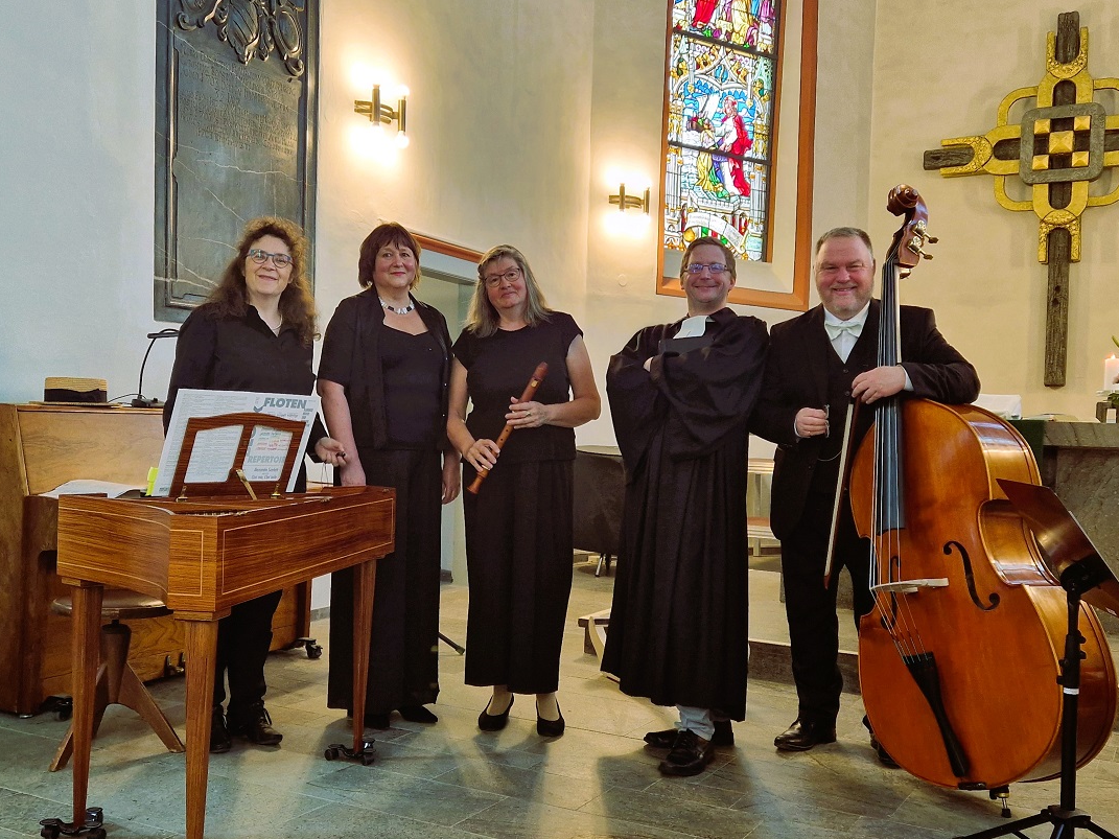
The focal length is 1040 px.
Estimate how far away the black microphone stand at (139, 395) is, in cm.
411.3
